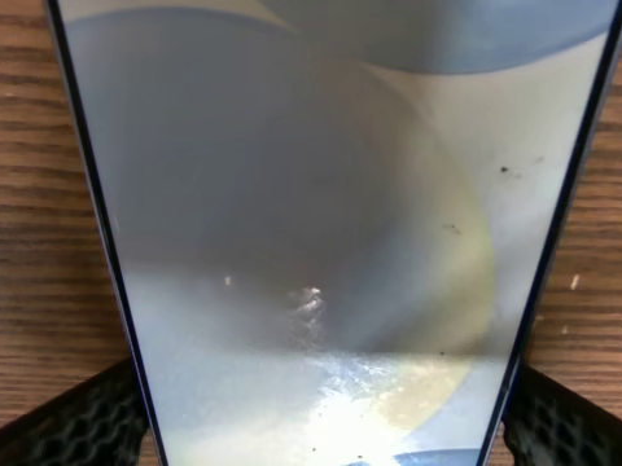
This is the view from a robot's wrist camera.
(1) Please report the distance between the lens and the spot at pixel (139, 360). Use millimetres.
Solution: 80 mm
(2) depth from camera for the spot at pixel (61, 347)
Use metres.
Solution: 0.095 m
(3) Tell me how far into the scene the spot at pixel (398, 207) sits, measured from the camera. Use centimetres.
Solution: 6.4 cm
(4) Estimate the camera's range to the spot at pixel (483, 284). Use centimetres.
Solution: 7.0 cm
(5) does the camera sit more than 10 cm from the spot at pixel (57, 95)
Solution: Nope
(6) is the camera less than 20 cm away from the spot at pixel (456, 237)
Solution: Yep
